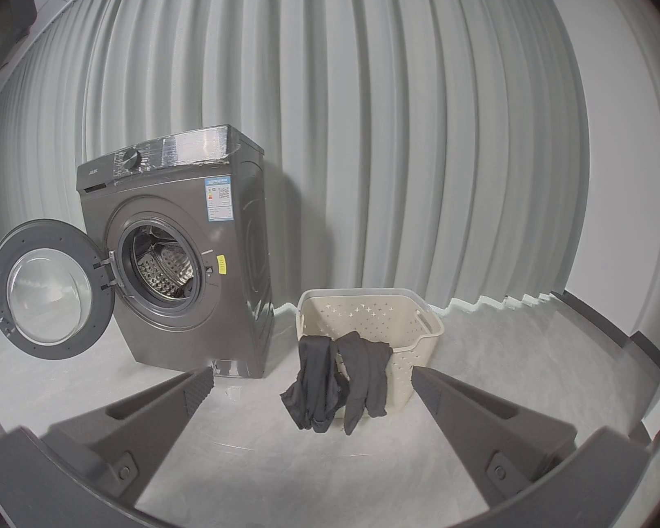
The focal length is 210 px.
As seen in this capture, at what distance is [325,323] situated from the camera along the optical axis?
2.419ft

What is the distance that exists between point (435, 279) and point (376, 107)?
0.945 m

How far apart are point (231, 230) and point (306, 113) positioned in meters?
0.660

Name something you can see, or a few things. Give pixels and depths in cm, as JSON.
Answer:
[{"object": "basket", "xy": [373, 314], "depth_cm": 73.7}]

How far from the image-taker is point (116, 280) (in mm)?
516

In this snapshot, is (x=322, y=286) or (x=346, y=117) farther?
(x=322, y=286)

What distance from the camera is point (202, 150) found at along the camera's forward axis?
418 millimetres

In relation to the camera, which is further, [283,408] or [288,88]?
[288,88]

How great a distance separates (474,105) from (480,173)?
34.8 cm

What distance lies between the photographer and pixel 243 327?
622 mm

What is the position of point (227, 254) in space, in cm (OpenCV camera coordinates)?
(-27.4, -2.7, 52.8)

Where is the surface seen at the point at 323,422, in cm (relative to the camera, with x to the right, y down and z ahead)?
(-1.0, 42.8, 49.3)

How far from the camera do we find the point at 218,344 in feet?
2.097

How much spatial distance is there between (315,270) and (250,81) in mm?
984

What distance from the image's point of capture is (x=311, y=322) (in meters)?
0.705

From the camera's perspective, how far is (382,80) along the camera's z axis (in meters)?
0.762

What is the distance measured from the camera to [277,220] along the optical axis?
40.42 inches

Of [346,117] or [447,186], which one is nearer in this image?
[346,117]
